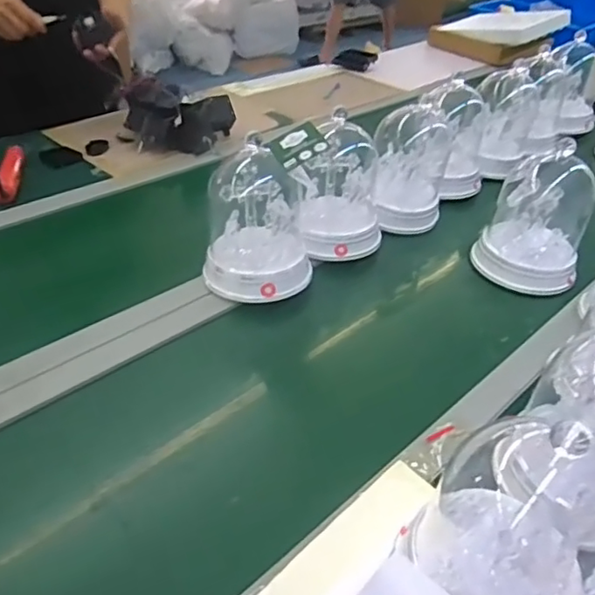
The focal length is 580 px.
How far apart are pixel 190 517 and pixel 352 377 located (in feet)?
1.88

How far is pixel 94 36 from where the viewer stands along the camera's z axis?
105.3 centimetres

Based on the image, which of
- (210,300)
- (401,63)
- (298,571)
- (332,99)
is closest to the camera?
(298,571)

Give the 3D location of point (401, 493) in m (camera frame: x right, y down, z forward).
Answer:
(0.100, 0.189, 0.561)

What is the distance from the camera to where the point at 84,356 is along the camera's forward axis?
2.341 feet

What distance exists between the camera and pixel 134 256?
1.34 metres

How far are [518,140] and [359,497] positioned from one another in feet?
2.93

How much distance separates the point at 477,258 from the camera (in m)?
0.91

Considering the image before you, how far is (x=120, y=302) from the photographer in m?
1.36

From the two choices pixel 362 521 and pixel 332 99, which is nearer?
pixel 362 521

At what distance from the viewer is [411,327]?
1088mm

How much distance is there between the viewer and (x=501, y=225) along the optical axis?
2.916ft

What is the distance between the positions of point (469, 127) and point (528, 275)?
0.39 metres

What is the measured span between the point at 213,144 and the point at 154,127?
0.12 meters

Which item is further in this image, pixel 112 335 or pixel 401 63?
pixel 401 63

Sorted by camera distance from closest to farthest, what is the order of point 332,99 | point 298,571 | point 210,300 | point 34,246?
point 298,571 → point 210,300 → point 34,246 → point 332,99

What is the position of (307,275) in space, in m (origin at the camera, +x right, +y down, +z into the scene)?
(0.013, -0.031, 0.815)

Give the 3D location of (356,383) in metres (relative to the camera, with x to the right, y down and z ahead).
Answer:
(0.109, 0.160, 1.070)

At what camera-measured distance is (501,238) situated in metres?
0.89

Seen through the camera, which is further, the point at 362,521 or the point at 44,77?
the point at 44,77

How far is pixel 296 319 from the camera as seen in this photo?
2.859 feet

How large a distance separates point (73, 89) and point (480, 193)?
2.971ft

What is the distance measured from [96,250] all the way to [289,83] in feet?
2.11
